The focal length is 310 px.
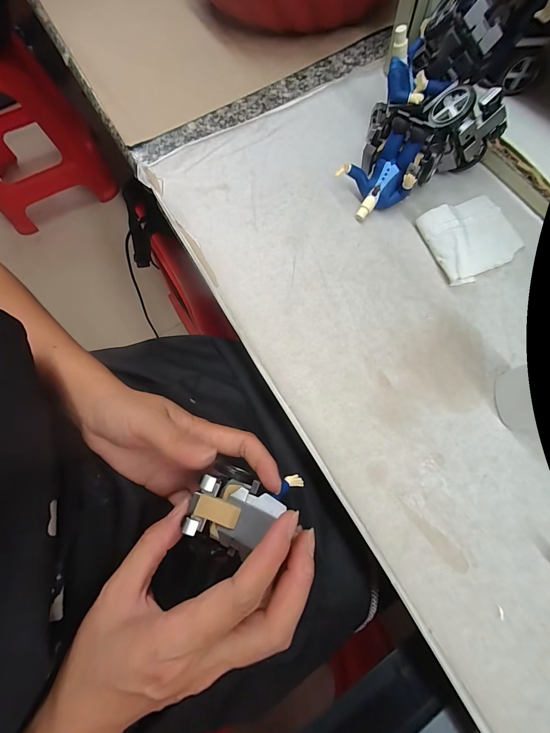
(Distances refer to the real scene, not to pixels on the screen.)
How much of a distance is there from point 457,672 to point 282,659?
147mm

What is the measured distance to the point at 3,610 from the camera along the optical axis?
132 mm

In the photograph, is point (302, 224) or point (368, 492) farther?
point (302, 224)

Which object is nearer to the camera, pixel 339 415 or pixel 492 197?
pixel 339 415

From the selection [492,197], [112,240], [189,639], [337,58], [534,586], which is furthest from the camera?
[112,240]

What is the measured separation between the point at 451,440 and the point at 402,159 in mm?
190

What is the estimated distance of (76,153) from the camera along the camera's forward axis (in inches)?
41.62

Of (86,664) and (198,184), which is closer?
(86,664)

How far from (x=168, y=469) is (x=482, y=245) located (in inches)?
10.71

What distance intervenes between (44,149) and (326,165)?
5.162ft

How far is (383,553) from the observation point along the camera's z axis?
17.3cm

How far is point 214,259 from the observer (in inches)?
9.21

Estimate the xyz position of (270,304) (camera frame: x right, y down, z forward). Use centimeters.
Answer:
(-0.3, -4.3, 22.0)

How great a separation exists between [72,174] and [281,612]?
141.6 centimetres

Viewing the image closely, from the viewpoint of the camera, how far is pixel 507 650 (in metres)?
0.156

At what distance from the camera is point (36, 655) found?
14.0 centimetres

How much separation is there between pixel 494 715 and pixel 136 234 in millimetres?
724

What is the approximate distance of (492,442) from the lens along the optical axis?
0.186m

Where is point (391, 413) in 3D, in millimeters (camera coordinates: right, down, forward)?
(71, 29, 194)

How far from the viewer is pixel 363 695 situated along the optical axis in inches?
13.35

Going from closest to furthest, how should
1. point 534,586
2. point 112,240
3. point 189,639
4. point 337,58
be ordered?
point 189,639 → point 534,586 → point 337,58 → point 112,240

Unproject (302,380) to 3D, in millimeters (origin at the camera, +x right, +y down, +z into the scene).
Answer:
(17, 9, 202)

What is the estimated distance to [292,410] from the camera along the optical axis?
0.199 metres
